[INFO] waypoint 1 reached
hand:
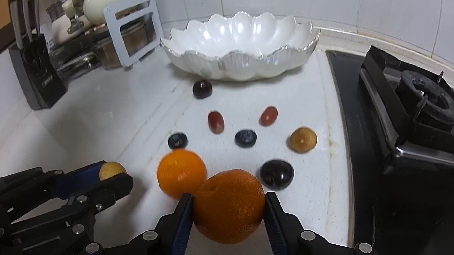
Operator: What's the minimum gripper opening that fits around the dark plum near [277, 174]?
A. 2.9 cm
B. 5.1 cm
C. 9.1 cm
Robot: A
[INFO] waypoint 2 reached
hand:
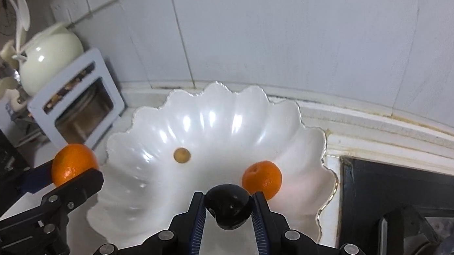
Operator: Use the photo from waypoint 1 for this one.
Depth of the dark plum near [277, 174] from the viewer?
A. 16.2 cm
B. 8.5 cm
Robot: A
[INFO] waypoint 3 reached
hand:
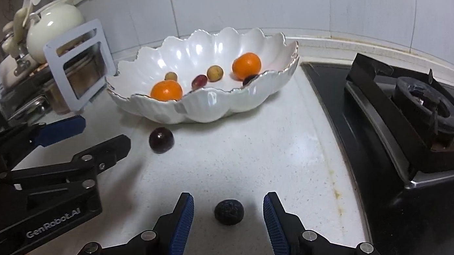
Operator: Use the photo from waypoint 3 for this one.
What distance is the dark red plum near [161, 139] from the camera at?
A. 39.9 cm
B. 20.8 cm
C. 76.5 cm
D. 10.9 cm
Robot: B
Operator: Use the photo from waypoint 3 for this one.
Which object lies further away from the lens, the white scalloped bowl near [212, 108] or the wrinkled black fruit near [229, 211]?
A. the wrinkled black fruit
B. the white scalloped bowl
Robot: B
